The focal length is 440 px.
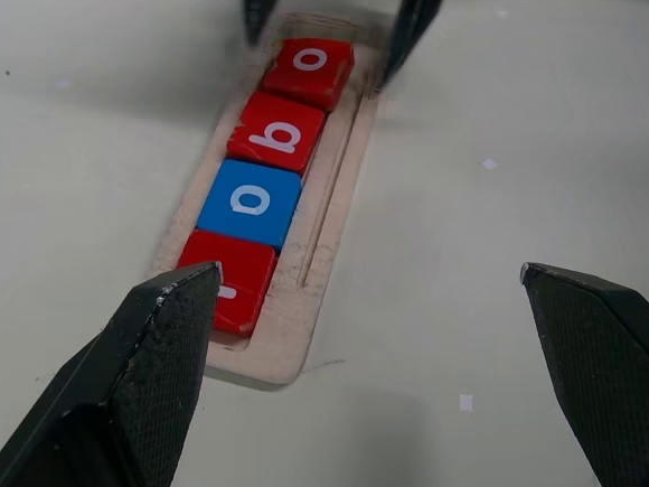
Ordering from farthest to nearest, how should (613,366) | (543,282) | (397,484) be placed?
(397,484) → (543,282) → (613,366)

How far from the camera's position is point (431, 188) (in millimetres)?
172

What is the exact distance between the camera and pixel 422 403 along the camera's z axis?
137mm

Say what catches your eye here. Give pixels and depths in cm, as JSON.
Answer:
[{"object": "wooden tray", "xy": [330, 217], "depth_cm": 16.3}]

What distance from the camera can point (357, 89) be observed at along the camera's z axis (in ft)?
0.625

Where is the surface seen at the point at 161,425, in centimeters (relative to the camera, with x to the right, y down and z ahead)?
(-2.6, 2.9, 7.1)

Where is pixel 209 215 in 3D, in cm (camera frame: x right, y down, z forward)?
(-4.0, -1.0, 15.6)

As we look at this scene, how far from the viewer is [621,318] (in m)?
0.068

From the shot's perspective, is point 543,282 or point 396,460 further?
point 396,460

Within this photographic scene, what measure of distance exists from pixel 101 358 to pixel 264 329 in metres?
0.082

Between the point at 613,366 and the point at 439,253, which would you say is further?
the point at 439,253

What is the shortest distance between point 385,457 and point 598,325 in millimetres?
81

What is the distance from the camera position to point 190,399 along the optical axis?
0.273 ft

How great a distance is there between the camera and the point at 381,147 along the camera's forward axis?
0.591ft

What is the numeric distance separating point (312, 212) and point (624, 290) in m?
0.106

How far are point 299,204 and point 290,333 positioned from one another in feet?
0.157

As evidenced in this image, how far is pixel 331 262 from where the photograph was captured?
0.512 ft

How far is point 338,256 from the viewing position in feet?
0.521
